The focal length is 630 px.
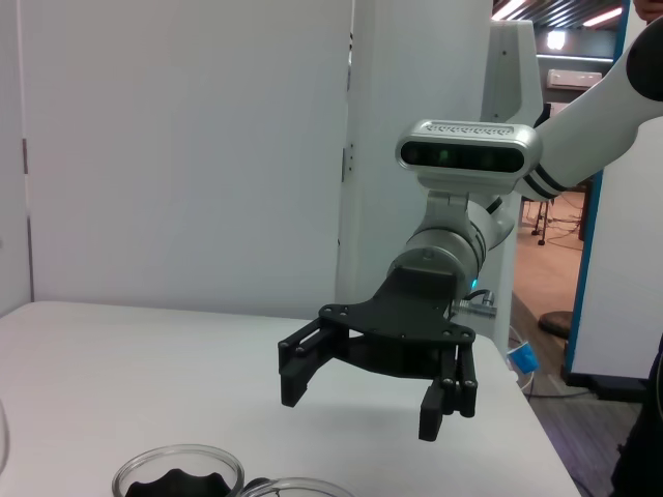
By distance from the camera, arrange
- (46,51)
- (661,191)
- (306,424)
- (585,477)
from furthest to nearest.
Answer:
(661,191), (585,477), (46,51), (306,424)

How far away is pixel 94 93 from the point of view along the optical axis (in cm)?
77.1

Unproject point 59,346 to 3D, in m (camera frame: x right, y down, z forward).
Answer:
(-0.283, 0.100, 0.678)

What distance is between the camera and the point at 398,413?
0.569 m

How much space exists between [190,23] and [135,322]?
36.4 cm

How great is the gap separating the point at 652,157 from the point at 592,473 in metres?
0.878

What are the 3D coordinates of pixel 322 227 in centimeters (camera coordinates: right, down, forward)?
(-0.3, -3.3, 82.3)

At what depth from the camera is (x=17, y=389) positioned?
22.62 inches

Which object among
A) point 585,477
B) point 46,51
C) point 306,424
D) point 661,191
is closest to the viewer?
point 306,424

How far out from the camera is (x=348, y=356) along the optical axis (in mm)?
357

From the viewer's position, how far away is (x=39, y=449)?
0.480m

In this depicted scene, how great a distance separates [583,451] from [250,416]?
1280 mm

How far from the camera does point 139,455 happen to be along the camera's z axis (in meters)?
0.482

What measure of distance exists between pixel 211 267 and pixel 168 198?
4.15 inches

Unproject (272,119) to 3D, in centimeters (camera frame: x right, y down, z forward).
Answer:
(-6.5, -16.6, 78.7)

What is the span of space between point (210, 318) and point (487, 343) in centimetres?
34.2

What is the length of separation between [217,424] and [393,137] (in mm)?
434

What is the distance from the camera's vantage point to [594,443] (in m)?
1.604

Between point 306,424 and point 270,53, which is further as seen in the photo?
point 270,53

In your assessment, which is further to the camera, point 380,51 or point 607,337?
point 607,337

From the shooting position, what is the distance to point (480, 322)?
0.849 meters

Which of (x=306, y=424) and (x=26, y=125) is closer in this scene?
(x=306, y=424)

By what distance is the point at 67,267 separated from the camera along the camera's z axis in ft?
2.700
